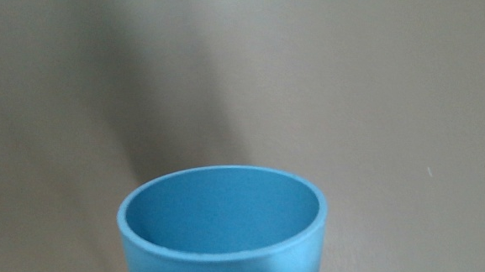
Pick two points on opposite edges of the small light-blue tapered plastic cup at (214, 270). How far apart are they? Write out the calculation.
True size ~ 7.2 cm
Edges: (129, 270), (318, 270)
Apparent size = 318 - 129 = 189 px
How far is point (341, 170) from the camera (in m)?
0.282
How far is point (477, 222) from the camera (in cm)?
29.0
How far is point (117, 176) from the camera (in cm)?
27.1
